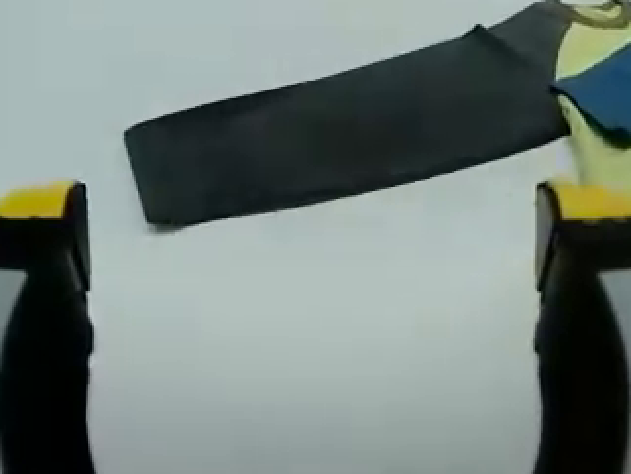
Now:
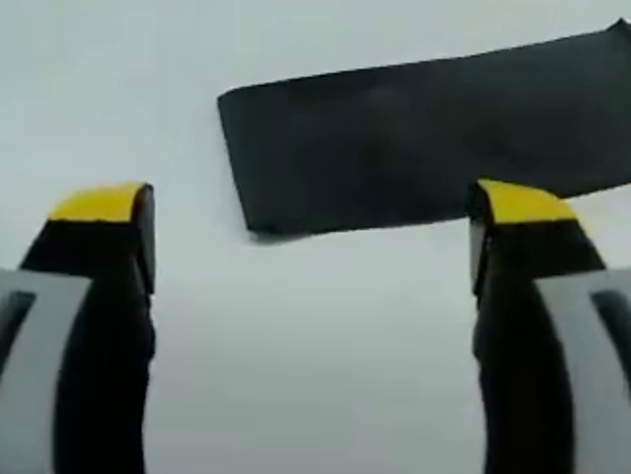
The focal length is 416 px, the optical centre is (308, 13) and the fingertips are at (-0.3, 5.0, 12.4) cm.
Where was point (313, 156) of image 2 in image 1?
[199, 167]
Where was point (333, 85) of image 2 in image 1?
[215, 112]
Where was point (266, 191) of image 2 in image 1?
[164, 197]
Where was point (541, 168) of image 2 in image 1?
[393, 161]
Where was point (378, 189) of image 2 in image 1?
[252, 187]
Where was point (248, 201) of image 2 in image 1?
[149, 205]
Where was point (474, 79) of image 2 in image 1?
[334, 94]
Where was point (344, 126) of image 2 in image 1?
[224, 143]
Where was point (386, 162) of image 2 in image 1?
[258, 166]
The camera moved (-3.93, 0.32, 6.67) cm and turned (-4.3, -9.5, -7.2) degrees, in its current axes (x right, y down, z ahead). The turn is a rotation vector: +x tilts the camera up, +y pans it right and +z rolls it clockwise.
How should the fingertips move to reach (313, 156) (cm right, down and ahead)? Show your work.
In image 1: (199, 167)
Lens distortion: too large to triangulate
Depth by eye ~ 18.7 cm
Right of the camera ~ 0.2 cm
Down from the camera ~ 6.7 cm
Offset = (right, down, depth) - fingertips = (0.2, 6.7, 18.7) - (-0.3, 5.0, 12.4) = (0.5, 1.7, 6.3) cm
Would the fingertips close on that exact spot? no
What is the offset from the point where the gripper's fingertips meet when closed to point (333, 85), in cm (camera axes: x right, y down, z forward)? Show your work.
In image 1: (215, 112)
Lens distortion: too large to triangulate
Depth by eye ~ 22.8 cm
Right of the camera = (x - centre x) * depth / focal length = (333 - 308) * 22.8 / 416 = 1.4 cm
Down from the camera = (y - centre y) * depth / focal length = (85 - 13) * 22.8 / 416 = 3.9 cm
Offset = (right, down, depth) - fingertips = (1.4, 3.9, 22.8) - (-0.3, 5.0, 12.4) = (1.7, -1.1, 10.4) cm
Would the fingertips close on that exact spot? no
